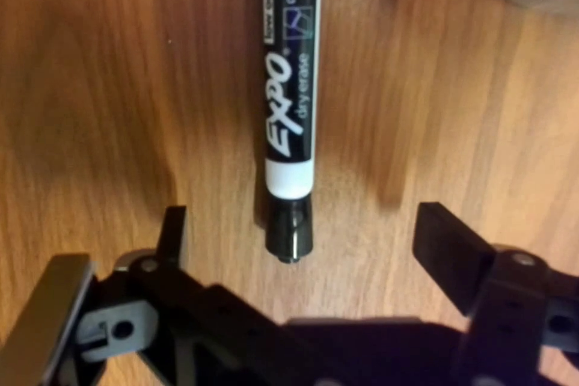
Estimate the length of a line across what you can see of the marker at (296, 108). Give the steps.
True size ≈ 1.6 cm
Opposite edges: (267, 108), (315, 108)
Apparent size = 315 - 267 = 48 px
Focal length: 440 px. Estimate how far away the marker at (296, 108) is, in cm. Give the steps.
Depth = focal length · true size / apparent size = 440 · 1.6 / 48 = 14.7 cm
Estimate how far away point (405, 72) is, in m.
0.155
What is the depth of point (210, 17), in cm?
14.6
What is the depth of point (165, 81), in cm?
15.3
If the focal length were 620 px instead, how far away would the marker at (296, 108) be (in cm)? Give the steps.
Depth = focal length · true size / apparent size = 620 · 1.6 / 48 = 20.7 cm
